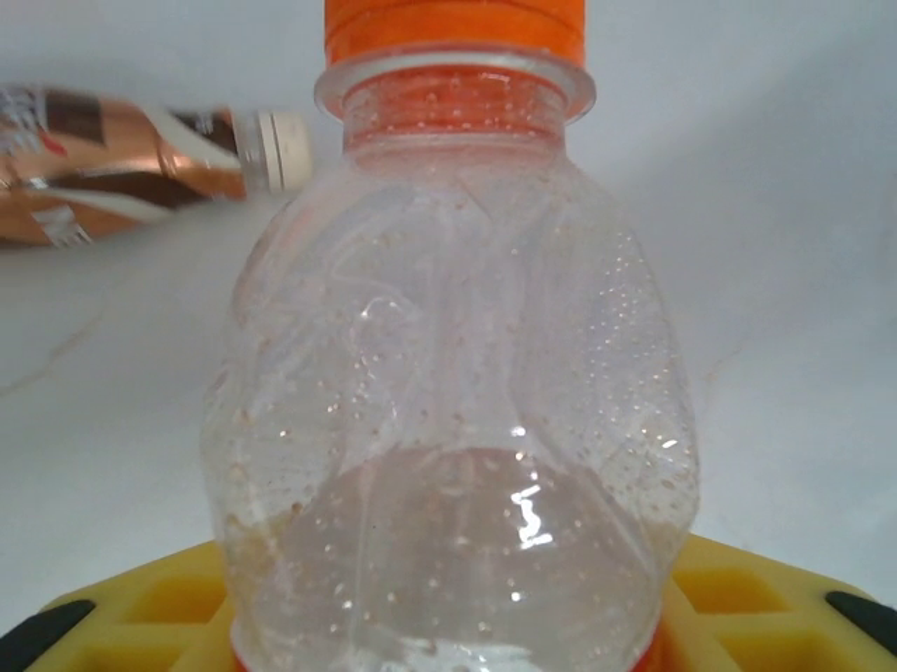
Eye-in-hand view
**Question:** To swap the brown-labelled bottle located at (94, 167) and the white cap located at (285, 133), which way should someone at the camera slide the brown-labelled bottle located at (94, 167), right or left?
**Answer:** right

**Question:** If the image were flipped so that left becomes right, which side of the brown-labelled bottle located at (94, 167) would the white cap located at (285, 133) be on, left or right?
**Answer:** left

